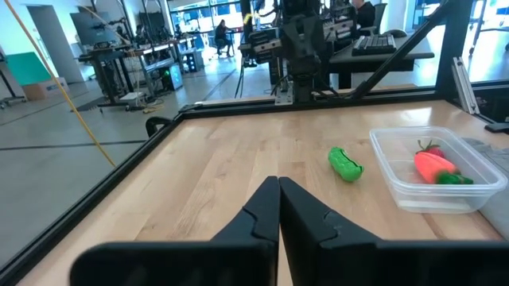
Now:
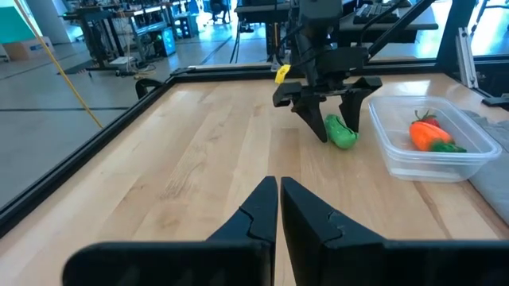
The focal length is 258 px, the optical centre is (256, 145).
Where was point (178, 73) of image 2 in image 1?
[186, 110]
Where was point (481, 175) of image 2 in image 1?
[490, 205]
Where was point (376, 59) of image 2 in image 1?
[377, 88]
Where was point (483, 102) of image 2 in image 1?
[486, 128]
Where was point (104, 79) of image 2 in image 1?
[115, 114]
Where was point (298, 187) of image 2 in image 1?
on the gripper
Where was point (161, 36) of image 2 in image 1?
[168, 71]
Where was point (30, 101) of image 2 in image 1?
[44, 138]
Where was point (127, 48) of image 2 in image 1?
[137, 84]
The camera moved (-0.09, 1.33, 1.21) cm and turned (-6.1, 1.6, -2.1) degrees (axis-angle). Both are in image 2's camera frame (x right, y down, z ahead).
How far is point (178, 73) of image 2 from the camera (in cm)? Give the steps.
In image 1: (186, 110)
Lens distortion: small
Corrected for the turn = (186, 110) rotated by (6.1, -1.6, 2.1) degrees = (179, 78)
Parallax in y = 78 - 73 = 5 px, too small to triangulate
Depth ≈ 76.5 cm
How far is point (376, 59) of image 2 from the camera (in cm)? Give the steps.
In image 1: (377, 88)
Lens distortion: small
Corrected for the turn = (377, 88) rotated by (6.1, -1.6, 2.1) degrees = (374, 64)
Parallax in y = 64 - 59 = 5 px, too small to triangulate
Depth ≈ 73.8 cm
